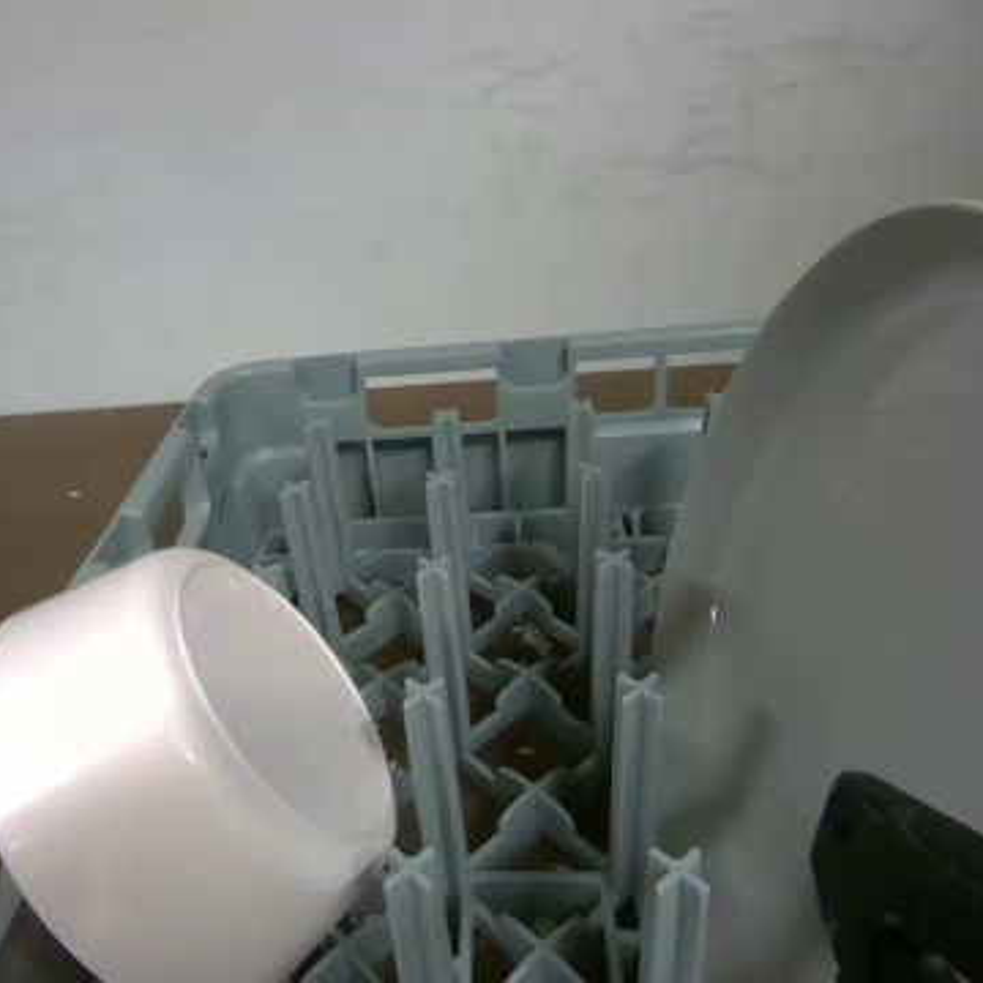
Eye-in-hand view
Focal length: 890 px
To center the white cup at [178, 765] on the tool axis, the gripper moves 4.2 cm left and 6.1 cm down.
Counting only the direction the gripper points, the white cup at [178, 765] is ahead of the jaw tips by 7.5 cm.
